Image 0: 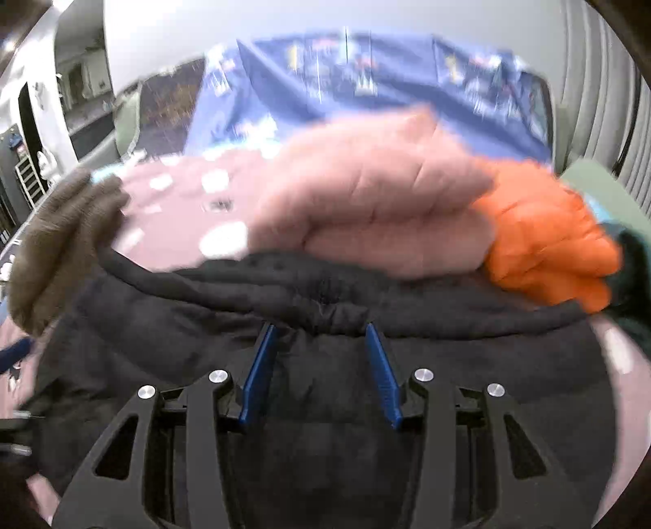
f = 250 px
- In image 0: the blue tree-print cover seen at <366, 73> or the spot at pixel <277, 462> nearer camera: spot at pixel <277, 462>
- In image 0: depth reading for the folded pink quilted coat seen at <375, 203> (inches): 6.9
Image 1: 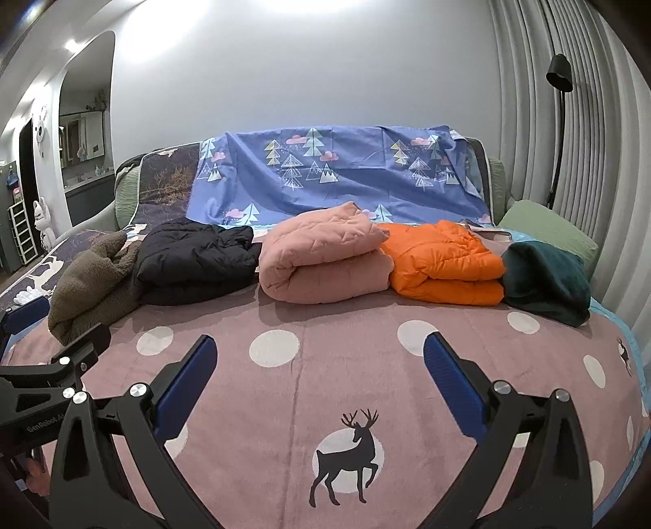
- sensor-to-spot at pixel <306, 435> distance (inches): 8.2
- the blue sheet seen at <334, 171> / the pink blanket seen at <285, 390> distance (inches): 38.9
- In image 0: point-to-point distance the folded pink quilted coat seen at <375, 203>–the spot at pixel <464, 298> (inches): 3.8
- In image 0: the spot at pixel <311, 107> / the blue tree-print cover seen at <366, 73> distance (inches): 9.3
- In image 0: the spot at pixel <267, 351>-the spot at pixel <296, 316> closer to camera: spot at pixel <267, 351>
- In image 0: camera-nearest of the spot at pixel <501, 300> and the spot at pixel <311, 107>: spot at pixel <501, 300>
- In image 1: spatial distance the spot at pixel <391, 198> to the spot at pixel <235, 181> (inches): 28.8
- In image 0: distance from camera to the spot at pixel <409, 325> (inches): 5.2
